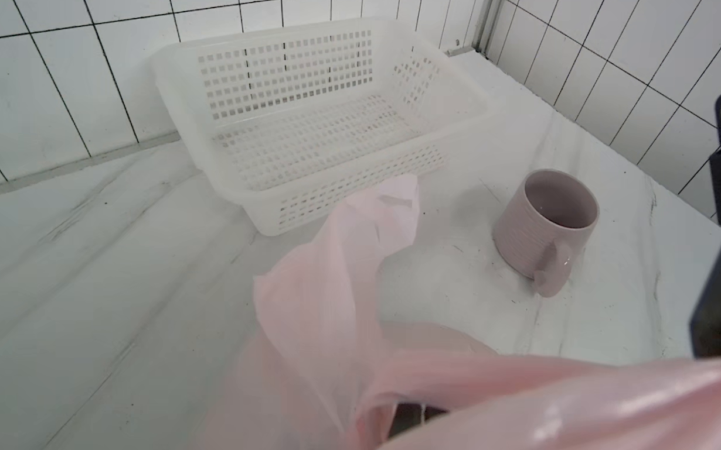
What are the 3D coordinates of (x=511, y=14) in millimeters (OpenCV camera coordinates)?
(314, -408, 749)

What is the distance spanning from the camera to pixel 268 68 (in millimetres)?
543

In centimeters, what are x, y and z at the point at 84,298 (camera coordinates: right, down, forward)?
(-24.5, 5.9, 40.2)

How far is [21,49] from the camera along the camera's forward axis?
42.9 centimetres

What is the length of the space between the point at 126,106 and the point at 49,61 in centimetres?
8.4

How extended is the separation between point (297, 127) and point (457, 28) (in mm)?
431

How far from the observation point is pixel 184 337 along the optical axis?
38.7 centimetres

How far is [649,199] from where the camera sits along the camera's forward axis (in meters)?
0.557

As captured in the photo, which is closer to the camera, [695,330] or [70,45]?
[695,330]

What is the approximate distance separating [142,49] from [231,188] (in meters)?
0.249

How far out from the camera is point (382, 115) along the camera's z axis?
1.999 ft

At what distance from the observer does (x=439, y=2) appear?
0.694 metres

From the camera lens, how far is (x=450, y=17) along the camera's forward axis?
733 mm

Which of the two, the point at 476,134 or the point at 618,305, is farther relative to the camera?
the point at 476,134

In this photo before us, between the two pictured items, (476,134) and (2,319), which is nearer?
(2,319)

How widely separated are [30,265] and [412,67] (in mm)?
492

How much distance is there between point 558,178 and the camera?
444 millimetres
